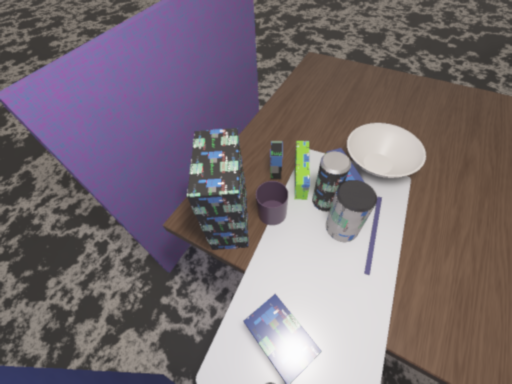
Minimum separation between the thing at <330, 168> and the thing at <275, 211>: 58 mm
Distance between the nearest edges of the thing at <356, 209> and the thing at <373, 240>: 23 mm
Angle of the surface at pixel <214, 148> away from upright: 90°
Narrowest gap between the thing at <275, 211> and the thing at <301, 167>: 27 mm
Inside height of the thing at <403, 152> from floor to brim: 52 mm
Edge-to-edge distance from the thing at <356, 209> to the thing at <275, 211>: 81 mm
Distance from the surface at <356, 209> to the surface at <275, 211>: 148 mm
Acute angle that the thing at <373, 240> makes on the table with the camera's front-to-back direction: 26°
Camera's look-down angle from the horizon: 55°
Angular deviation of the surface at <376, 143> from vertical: 46°
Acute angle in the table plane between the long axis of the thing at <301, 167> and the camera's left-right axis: 84°
